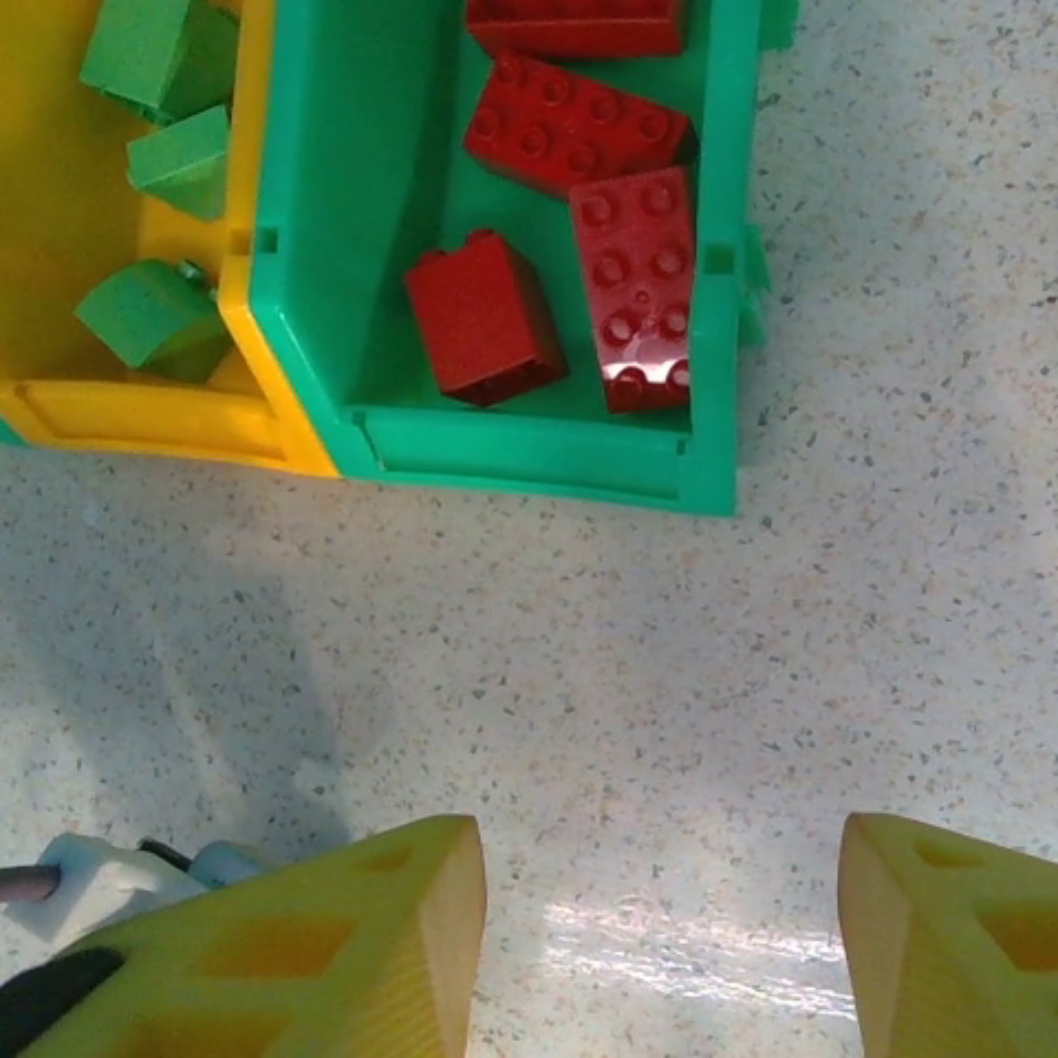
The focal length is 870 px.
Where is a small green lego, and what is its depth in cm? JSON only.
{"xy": [150, 309], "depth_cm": 27.7}
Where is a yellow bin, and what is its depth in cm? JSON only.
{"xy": [42, 214], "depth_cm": 27.5}
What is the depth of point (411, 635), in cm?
29.2
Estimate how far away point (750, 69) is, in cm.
18.6
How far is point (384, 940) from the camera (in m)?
0.064
